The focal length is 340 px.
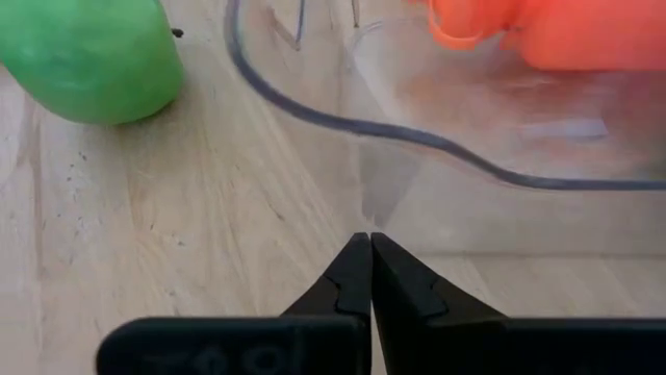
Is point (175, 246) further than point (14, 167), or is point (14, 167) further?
point (14, 167)

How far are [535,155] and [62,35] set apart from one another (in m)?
0.217

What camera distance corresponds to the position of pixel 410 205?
15.6 cm

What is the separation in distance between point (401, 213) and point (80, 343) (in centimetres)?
15.4

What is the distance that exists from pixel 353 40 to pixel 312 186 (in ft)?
0.345

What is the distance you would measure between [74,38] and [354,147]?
0.132 metres

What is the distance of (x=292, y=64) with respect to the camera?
0.208m

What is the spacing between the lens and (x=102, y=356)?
3.5cm

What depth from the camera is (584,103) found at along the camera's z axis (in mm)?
170

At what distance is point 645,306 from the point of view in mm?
131

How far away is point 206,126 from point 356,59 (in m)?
0.097

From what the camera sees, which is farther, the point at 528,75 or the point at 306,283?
the point at 528,75

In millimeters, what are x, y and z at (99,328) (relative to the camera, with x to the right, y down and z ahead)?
(-105, 62, 148)

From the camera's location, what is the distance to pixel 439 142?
16.9 centimetres

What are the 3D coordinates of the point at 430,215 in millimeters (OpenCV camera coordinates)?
(44, 12, 153)

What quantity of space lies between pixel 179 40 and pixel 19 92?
111mm

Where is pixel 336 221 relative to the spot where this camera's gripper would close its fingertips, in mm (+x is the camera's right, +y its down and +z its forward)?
(-10, -3, 50)

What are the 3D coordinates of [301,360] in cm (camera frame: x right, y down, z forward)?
(-0.4, 1.8, 3.5)

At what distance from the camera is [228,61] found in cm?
21.4

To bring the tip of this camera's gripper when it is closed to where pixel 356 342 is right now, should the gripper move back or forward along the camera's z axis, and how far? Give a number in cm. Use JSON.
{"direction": "back", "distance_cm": 7.5}

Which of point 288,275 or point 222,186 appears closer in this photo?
point 288,275

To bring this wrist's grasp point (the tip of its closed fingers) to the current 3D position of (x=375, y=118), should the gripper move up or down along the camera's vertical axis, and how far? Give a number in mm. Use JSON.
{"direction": "up", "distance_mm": 57}

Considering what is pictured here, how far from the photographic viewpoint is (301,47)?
213 millimetres

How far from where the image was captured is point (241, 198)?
170 mm

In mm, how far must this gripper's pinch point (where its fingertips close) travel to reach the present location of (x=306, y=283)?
51
